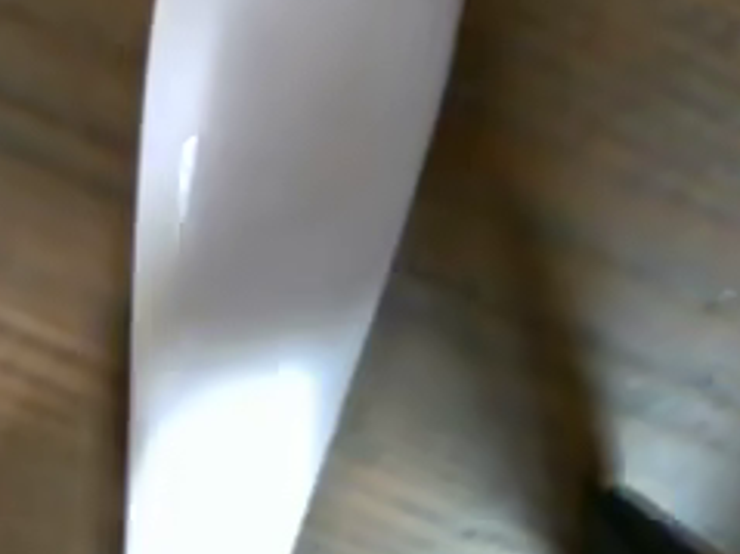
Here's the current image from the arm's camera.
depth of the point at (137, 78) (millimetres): 79
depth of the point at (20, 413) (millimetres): 91
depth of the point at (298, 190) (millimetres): 74
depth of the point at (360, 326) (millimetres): 84
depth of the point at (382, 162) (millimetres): 75
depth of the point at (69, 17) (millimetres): 76
